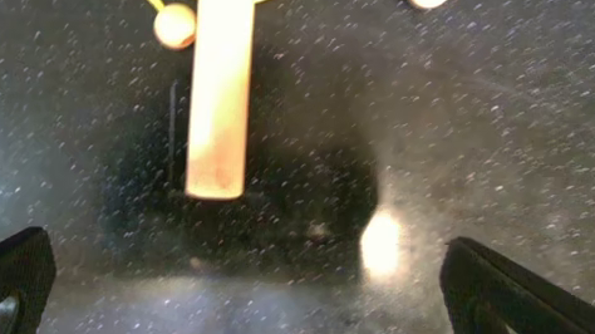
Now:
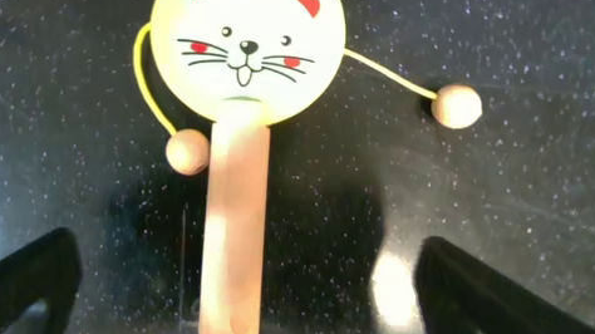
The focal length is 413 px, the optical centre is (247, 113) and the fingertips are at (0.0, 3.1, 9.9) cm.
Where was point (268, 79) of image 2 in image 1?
out of view
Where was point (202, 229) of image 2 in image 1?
[189, 96]
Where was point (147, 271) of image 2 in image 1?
[138, 144]
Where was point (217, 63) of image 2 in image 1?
out of view
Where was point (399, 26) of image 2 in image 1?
out of view
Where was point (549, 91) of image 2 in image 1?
out of view
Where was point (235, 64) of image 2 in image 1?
out of view
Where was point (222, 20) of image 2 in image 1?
out of view
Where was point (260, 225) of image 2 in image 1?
[244, 89]
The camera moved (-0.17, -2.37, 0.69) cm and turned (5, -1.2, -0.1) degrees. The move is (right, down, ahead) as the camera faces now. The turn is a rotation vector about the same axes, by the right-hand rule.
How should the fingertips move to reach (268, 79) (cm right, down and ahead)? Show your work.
In image 1: out of view, so can't triangulate
Estimated depth ≈ 10.1 cm
Right of the camera = (x − centre x) × depth ÷ focal length = (268 − 247) × 10.1 ÷ 413 = 0.5 cm
Down from the camera = (y − centre y) × depth ÷ focal length = (79 − 113) × 10.1 ÷ 413 = -0.8 cm
From the fingertips = (right, down, depth) − fingertips = (0.5, -0.8, 10.1) − (0.0, 3.1, 9.9) = (0.5, -3.9, 0.2) cm
If I closed now, would that point be between the fingertips? no
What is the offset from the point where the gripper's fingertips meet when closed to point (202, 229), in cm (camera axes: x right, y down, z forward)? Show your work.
In image 1: (189, 96)
Lens distortion: small
Without the rotation = (189, 96) rotated by (-5, 1.2, 0.1) degrees = (198, 132)
Disparity in y = 132 − 229 = -97 px
Pixels from centre = 132 − 113 = 19 px
Depth = (focal length × move down − pixels from centre × move ahead) ÷ disparity = (413 × (-2.37) − 19 × 0.69) ÷ (-97) = (-978.81 − 13.11) ÷ (-97) = -991.92 ÷ (-97) = 10.2 cm
Right of the camera = (x − centre x) × depth ÷ focal length = (202 − 247) × 10.2 ÷ 413 = -1.1 cm
Down from the camera = (y − centre y) × depth ÷ focal length = (229 − 113) × 10.2 ÷ 413 = 2.9 cm
From the fingertips = (right, down, depth) − fingertips = (-1.1, 2.9, 10.2) − (0.0, 3.1, 9.9) = (-1.1, -0.2, 0.3) cm
If I closed now, would that point be between the fingertips? yes
